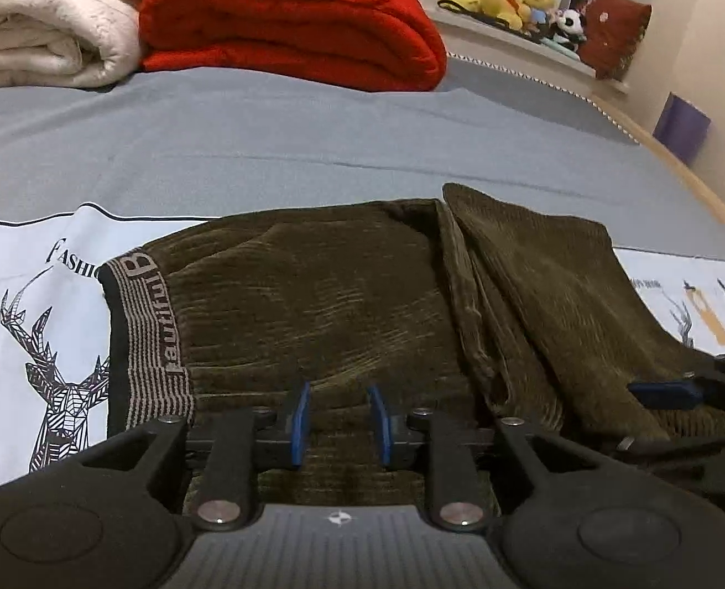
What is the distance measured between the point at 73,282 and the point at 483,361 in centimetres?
32.0

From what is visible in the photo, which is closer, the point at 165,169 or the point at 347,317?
the point at 347,317

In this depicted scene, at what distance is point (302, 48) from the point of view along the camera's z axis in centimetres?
63.0

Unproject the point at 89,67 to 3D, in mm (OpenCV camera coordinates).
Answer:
(-469, -396, 522)

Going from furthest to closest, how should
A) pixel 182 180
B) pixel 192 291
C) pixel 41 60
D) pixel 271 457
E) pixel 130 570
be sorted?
pixel 41 60
pixel 182 180
pixel 192 291
pixel 271 457
pixel 130 570

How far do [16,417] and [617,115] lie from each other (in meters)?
1.708

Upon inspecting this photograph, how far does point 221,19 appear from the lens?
21.96 inches

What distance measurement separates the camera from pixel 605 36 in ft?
3.736

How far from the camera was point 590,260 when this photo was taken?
1.312 ft

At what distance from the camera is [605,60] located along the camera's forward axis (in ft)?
3.843

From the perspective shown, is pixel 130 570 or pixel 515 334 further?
pixel 515 334

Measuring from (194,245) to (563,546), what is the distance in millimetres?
310

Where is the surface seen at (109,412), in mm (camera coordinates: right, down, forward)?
(-146, 69, 200)

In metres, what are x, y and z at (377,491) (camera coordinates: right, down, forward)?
(0.009, 0.109, 0.211)

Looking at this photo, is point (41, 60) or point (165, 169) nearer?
point (165, 169)

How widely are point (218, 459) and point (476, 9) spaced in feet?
5.467

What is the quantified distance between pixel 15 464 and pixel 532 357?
1.145ft

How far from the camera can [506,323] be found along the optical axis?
28.9 cm

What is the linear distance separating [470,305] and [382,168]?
26.4 centimetres

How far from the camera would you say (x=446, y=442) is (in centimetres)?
9.0

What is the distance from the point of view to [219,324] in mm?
265

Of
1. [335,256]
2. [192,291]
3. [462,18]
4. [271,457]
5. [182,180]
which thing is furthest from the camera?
[462,18]

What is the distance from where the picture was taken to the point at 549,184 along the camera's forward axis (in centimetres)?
59.7
